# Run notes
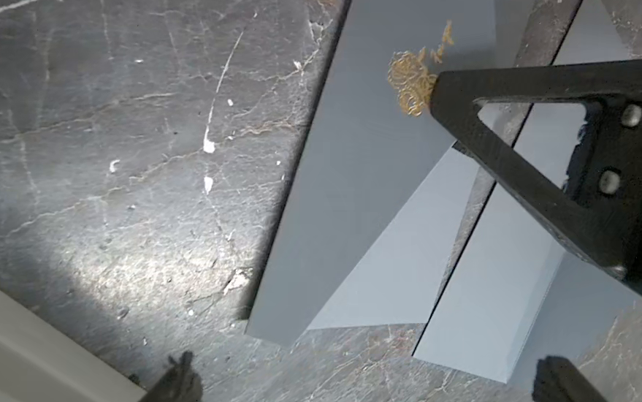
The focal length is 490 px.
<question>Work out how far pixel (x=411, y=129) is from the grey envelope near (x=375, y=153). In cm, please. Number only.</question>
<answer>2.1</answer>
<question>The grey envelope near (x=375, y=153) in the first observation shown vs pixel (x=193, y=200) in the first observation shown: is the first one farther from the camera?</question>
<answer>yes</answer>
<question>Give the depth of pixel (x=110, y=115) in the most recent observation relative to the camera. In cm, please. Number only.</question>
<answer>14.6</answer>
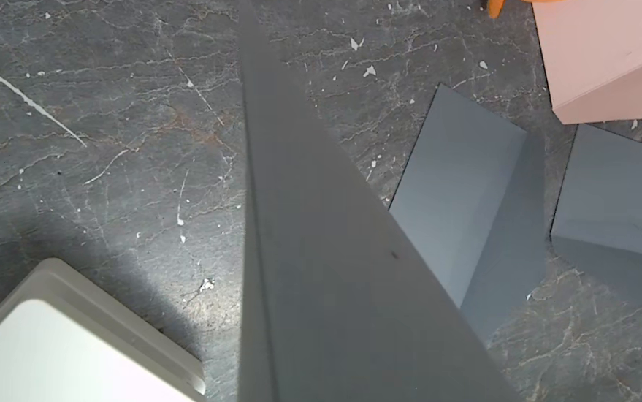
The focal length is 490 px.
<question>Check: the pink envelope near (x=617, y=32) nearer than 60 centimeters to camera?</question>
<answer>yes</answer>
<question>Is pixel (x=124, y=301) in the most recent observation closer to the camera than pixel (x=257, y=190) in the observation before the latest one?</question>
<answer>no</answer>
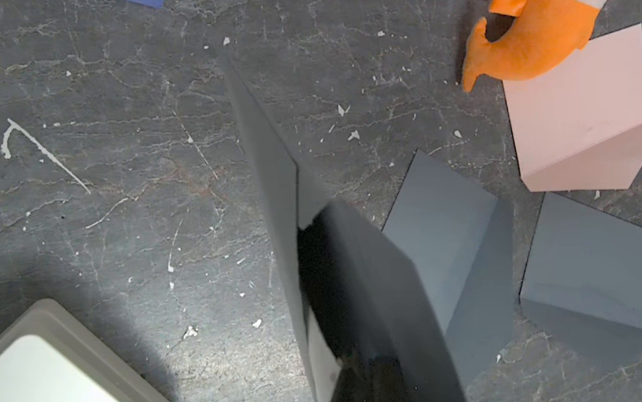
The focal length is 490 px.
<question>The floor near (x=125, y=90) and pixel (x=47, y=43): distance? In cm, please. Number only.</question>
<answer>5.7</answer>
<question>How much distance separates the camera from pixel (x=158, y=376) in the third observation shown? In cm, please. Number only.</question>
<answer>41.9</answer>
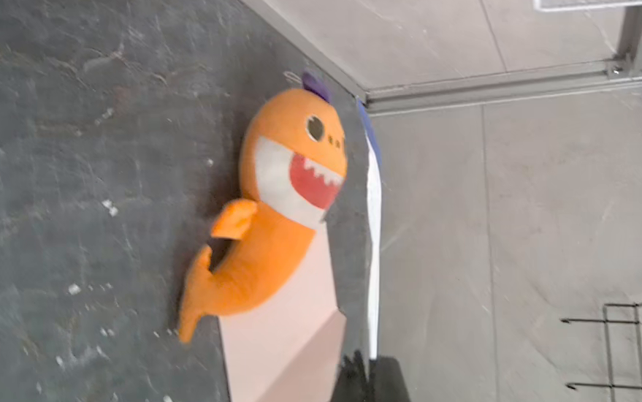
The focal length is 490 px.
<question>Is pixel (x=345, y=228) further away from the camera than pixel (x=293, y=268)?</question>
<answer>yes</answer>
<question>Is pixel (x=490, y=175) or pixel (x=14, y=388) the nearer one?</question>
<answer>pixel (x=14, y=388)</answer>
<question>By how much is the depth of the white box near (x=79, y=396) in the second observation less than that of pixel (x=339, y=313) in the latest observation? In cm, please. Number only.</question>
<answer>33.0</answer>
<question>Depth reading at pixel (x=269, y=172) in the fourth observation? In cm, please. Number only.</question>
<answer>43.9</answer>
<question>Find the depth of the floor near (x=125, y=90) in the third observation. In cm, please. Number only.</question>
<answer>37.2</answer>
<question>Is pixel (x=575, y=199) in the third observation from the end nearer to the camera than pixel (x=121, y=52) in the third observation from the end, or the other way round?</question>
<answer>pixel (x=121, y=52) in the third observation from the end</answer>
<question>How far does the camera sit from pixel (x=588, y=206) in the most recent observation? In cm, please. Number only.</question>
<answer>70.1</answer>
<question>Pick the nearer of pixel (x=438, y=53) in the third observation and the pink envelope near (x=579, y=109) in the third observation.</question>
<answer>pixel (x=438, y=53) in the third observation</answer>
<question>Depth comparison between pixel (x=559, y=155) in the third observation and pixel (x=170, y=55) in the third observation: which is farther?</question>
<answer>pixel (x=559, y=155) in the third observation</answer>
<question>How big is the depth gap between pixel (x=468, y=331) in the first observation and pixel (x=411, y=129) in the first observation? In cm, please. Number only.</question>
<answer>7.8</answer>
